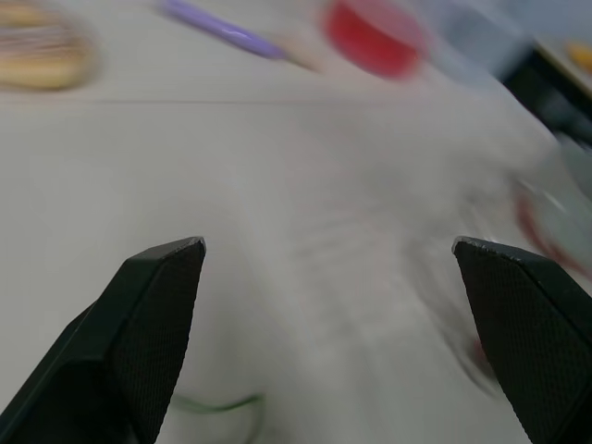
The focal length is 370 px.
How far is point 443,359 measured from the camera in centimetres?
25.6

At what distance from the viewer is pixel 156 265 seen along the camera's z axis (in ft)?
0.24

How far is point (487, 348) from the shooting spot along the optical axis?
0.09m

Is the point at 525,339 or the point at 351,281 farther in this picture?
the point at 351,281

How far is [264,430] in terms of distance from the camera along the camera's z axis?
0.578ft

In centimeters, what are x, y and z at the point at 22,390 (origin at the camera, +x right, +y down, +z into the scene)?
(-4.1, 2.5, 5.4)

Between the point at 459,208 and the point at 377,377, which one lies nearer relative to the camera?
the point at 377,377

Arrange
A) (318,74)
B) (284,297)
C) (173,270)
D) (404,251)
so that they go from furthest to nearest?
(318,74), (404,251), (284,297), (173,270)

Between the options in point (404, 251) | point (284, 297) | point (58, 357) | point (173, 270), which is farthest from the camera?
point (404, 251)

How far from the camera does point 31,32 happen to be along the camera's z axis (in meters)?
0.24

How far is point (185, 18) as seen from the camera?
39.0cm

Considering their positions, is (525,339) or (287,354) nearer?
(525,339)

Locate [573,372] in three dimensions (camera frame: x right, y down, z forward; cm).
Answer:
(4.6, 2.5, 6.0)

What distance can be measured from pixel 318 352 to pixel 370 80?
1.332 feet

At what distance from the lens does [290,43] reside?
43.8 cm

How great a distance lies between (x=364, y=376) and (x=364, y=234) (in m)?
0.12

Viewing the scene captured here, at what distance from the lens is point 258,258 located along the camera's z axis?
0.794ft

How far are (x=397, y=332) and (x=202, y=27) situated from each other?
0.36 metres

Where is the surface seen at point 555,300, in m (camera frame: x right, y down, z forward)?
(0.047, 0.014, 0.066)

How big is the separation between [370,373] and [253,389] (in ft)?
0.26

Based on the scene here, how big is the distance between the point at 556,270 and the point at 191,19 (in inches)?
16.66

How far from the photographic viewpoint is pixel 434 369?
24.7 centimetres

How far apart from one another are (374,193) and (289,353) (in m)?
0.19
